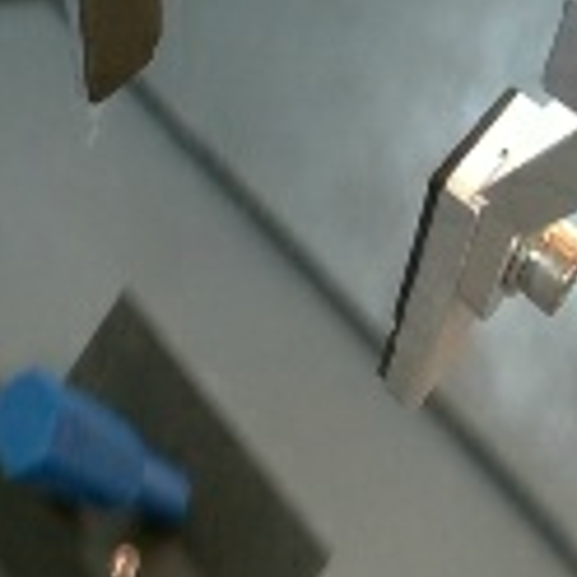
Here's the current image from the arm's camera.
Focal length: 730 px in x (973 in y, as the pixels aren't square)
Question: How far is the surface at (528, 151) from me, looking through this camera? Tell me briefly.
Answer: The surface at (528, 151) is at a depth of 4.0 inches.

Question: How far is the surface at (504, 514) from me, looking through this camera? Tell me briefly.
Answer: The surface at (504, 514) is at a depth of 14.6 inches.

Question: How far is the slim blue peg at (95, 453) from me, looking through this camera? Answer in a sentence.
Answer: The slim blue peg at (95, 453) is at a depth of 8.0 inches.

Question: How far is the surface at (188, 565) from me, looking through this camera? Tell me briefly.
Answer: The surface at (188, 565) is at a depth of 10.6 inches.

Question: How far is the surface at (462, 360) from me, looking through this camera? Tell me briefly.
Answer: The surface at (462, 360) is at a depth of 15.8 inches.

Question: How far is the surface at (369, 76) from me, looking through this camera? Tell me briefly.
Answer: The surface at (369, 76) is at a depth of 18.1 inches.

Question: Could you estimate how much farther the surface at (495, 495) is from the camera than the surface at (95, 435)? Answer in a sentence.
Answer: The depth gap between the surface at (95, 435) and the farther surface at (495, 495) is 6.8 inches.

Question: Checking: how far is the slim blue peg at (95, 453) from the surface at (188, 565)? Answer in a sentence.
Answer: The surface at (188, 565) lies at a distance from the slim blue peg at (95, 453) of about 3.1 inches.

